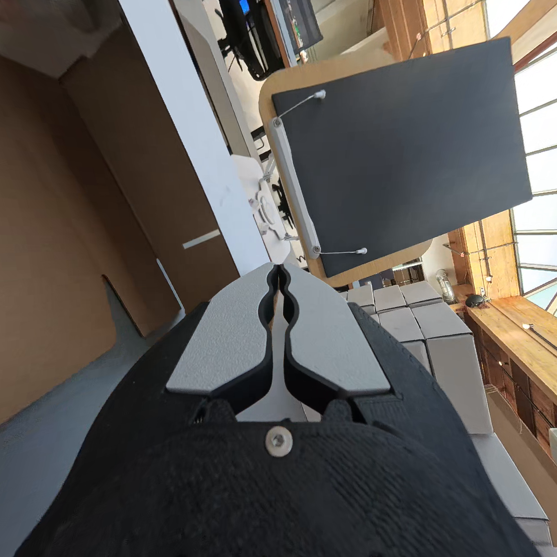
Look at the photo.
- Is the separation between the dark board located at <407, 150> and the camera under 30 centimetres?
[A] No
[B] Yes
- A
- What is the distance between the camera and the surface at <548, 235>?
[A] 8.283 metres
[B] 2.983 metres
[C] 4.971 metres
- C
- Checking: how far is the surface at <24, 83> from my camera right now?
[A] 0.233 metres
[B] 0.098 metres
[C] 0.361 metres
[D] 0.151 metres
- D
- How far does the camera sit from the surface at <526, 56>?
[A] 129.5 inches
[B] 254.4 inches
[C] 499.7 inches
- A
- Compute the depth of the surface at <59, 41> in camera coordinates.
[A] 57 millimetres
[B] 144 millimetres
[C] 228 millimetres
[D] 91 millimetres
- B
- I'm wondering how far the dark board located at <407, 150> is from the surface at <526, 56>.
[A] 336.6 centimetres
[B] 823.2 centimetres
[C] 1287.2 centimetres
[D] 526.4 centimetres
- D
